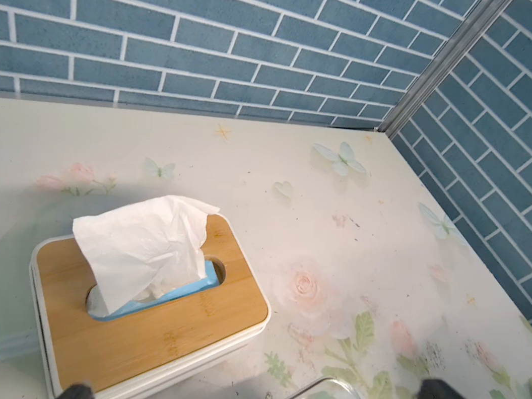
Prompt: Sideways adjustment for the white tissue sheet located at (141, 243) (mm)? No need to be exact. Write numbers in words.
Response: left by seventy-five millimetres

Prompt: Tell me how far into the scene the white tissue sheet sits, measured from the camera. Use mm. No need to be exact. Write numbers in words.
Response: two hundred twenty-two millimetres

